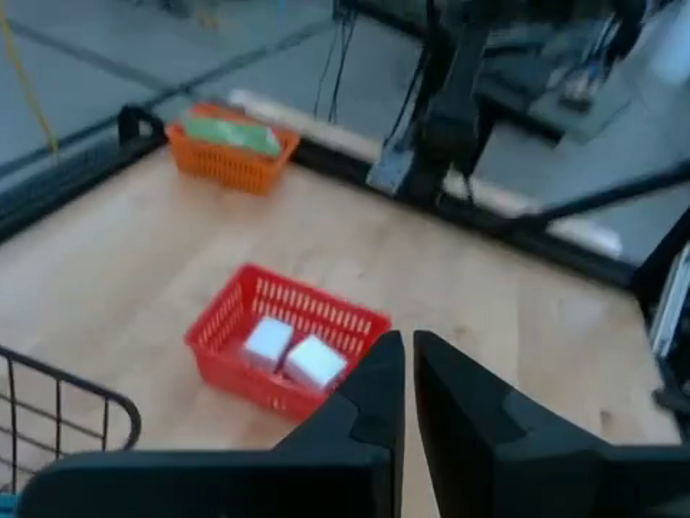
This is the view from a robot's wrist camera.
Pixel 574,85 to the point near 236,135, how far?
0.95 meters
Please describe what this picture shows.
A dark gripper is positioned above a light wooden table that holds a red basket with white blocks, an orange basket with something green in it, and part of a black wire basket.
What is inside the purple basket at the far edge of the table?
The basket there is orange, not purple.
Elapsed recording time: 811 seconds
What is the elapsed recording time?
The elapsed recording time is 811 seconds.
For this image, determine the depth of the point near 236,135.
0.62 meters
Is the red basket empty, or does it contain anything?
The red basket is not empty, as it contains two white blocks.
